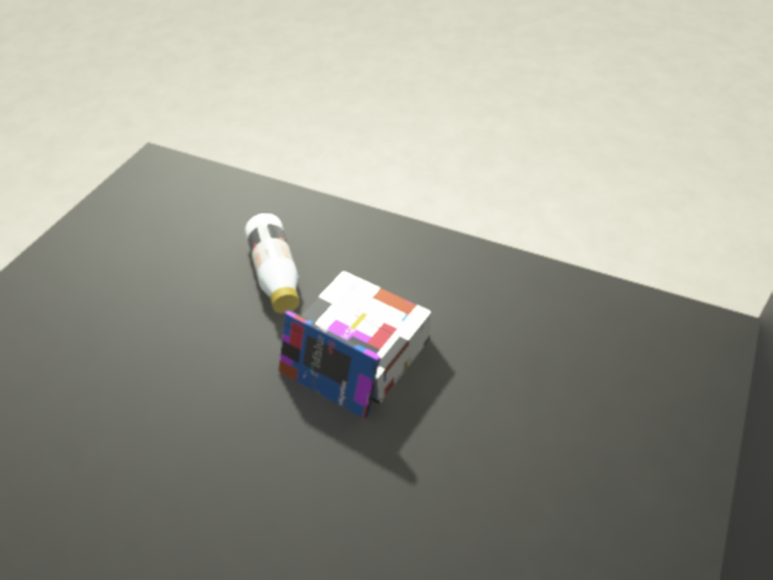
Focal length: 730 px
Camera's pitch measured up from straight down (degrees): 43
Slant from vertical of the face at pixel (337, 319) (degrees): 90
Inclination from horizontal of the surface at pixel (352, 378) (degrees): 69
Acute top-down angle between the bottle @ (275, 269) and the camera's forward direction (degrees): 16
